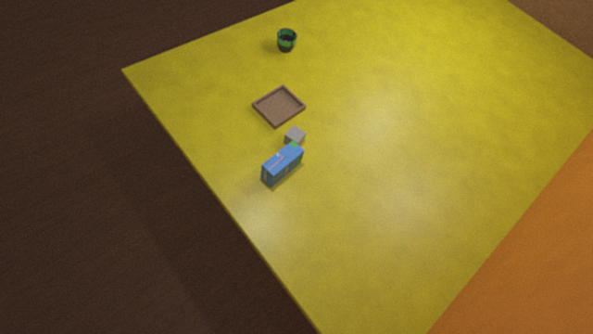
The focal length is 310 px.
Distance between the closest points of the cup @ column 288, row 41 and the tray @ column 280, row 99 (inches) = 5.7
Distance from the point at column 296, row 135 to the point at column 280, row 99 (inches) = 6.3
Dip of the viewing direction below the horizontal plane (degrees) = 60
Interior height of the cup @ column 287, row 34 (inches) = 2.0
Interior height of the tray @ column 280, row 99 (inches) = 0.5
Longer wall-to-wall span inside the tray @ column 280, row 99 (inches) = 4.3
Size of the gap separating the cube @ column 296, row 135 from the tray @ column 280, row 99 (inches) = 1.5
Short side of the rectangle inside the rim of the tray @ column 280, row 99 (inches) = 3.6
